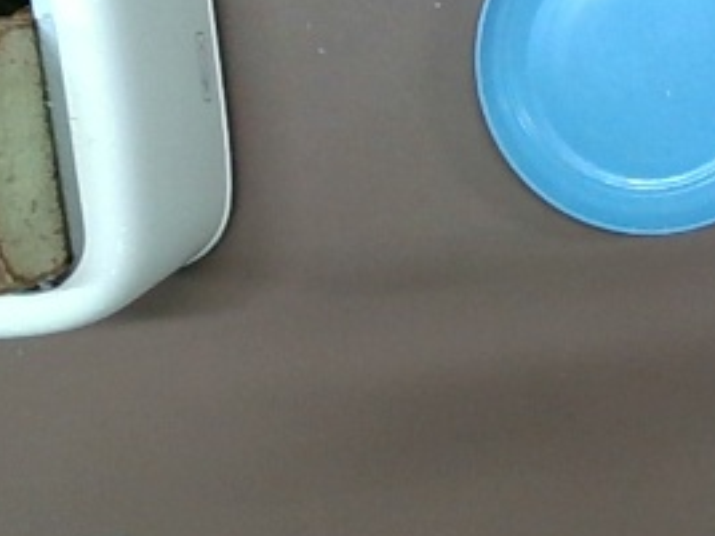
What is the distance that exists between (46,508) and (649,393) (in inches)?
15.27

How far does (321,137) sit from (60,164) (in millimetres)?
179

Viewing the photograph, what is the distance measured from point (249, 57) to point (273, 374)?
0.638 feet

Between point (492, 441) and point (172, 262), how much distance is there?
233mm

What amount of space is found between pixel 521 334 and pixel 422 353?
6.1 centimetres

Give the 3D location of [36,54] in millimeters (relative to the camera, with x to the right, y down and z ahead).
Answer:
(-138, -93, 464)

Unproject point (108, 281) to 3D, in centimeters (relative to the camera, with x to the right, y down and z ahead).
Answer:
(-10.9, 0.5, 48.4)

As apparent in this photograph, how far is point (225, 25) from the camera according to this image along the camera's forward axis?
60.8cm

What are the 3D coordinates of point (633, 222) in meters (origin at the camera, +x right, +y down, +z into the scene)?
(0.159, -0.026, 0.582)

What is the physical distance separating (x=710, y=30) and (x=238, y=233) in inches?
11.94

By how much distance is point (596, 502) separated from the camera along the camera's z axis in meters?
0.648

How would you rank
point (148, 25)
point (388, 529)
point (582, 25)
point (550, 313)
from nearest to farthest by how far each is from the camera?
point (148, 25)
point (582, 25)
point (550, 313)
point (388, 529)

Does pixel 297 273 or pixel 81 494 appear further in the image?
pixel 81 494

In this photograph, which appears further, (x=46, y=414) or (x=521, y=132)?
(x=46, y=414)

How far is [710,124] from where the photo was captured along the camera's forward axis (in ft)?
1.874

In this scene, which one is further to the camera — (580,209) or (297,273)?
(297,273)

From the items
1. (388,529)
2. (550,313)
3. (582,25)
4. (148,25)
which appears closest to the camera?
(148,25)

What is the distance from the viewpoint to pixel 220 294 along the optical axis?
2.135 ft

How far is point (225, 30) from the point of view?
609 millimetres

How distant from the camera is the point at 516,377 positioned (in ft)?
2.085

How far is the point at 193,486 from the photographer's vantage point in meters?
0.686

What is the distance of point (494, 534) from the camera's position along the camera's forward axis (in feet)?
2.177

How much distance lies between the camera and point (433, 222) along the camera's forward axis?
0.619m
